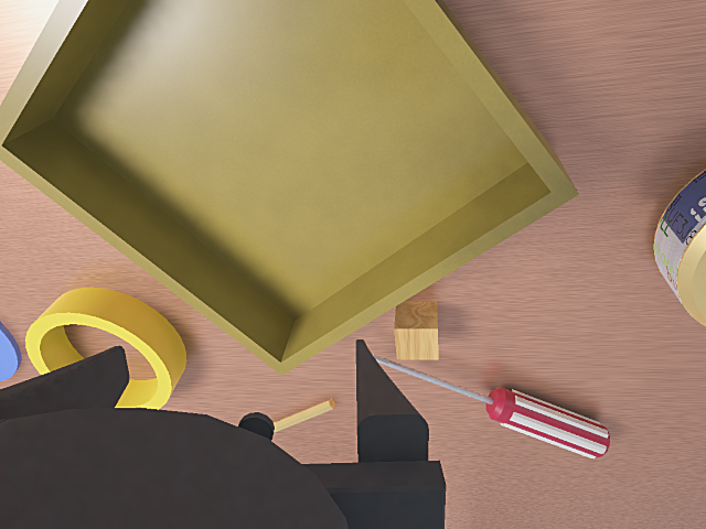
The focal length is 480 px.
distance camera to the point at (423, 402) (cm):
31.9
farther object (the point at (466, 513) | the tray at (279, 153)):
point at (466, 513)
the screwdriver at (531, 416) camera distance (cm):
28.6
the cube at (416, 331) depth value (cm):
25.2
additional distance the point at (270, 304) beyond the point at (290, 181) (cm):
4.5
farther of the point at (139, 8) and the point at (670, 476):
point at (670, 476)
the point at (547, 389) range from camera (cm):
29.7
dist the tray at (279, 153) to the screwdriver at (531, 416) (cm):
21.0
